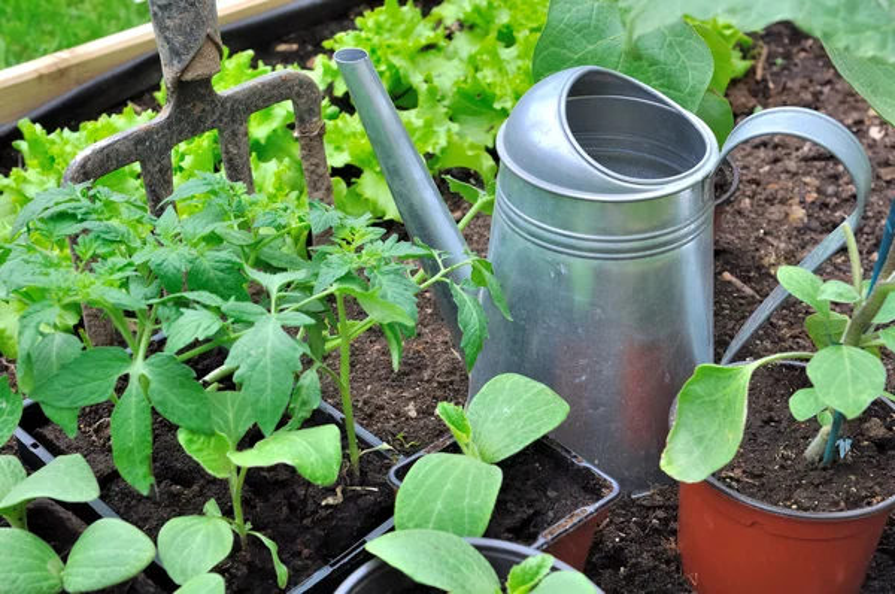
Check whether the distance from the camera to the young plant in pot @ (482, 475) is below 110 cm.
Answer:
Yes
Is the camera more than 200 cm away from the watering can spout @ (406, 175)?
Answer:
No
Along the viewing direction, how far away is pixel (554, 338) (cm)?
Answer:
99.6 cm
In this photo, does the plastic pot @ (570, 526) lie less than 40 cm from the point the shot was taken from?
Answer:
No
Is pixel (812, 18) located more distant from the camera compared to the metal watering can @ (600, 247)?
Answer:
No
The watering can spout @ (406, 175) to the plastic pot @ (570, 526), how far (cm)?
Answer:
24.7 cm
